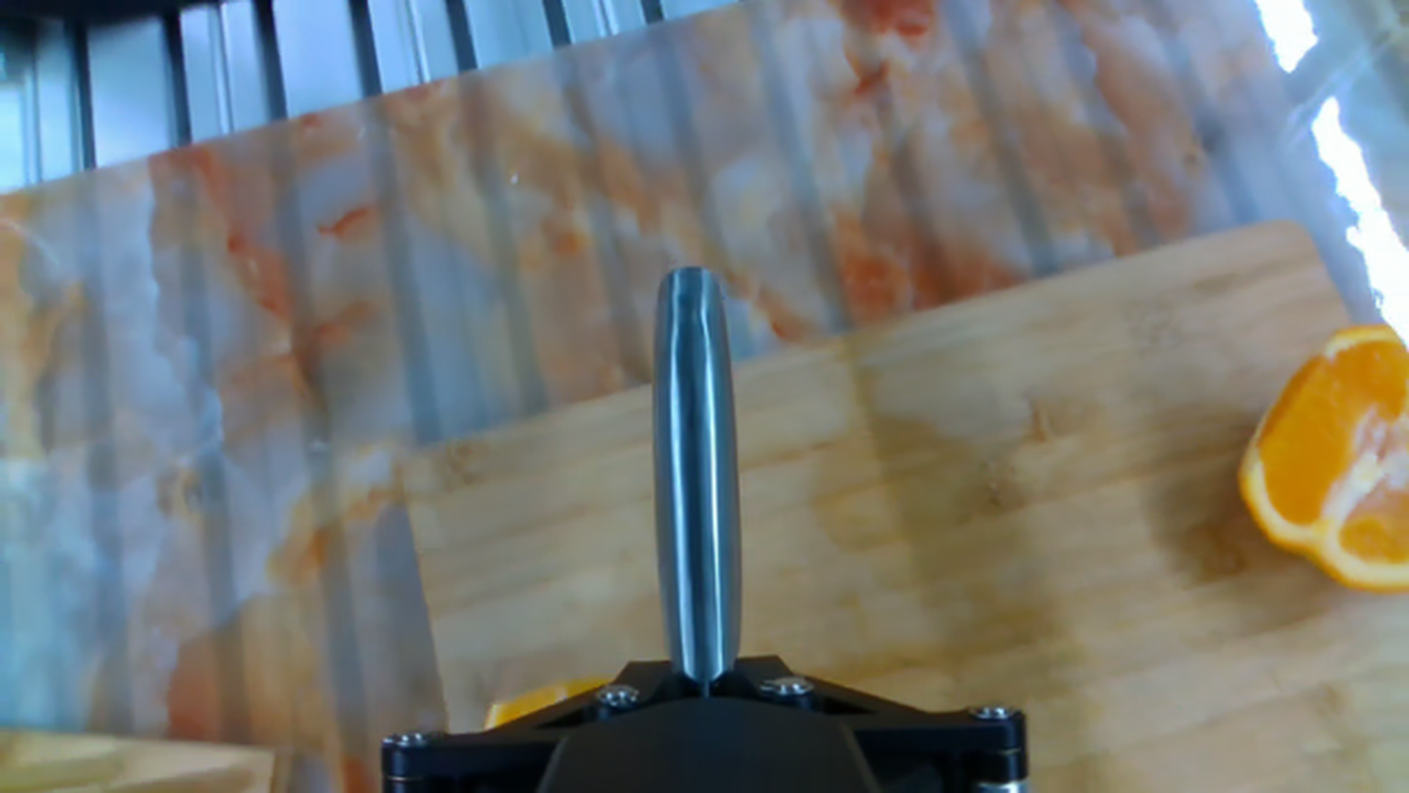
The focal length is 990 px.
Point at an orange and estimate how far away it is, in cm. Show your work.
Location: (1324, 476)
Endpoints: (1324, 349), (1324, 567)
Size in pixels = 567 − 349 = 218 px
Real size ≈ 6.6 cm
Depth = focal length × real size / size in pixels = 990 × 6.6 / 218 = 30.0 cm
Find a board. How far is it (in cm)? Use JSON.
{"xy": [1009, 553], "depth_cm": 33.2}
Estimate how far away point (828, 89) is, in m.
0.404
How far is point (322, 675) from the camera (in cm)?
34.8
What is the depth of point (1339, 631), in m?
0.321
